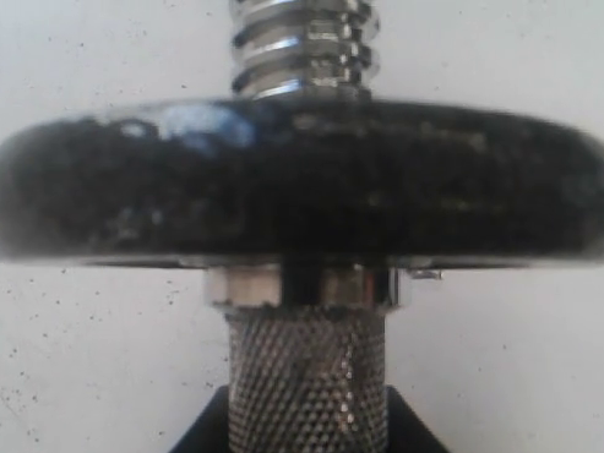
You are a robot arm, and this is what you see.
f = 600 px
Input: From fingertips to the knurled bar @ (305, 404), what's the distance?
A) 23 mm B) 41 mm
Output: B) 41 mm
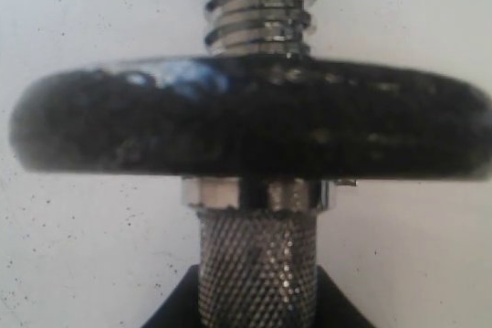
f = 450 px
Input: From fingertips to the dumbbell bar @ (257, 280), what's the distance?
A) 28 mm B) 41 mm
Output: B) 41 mm
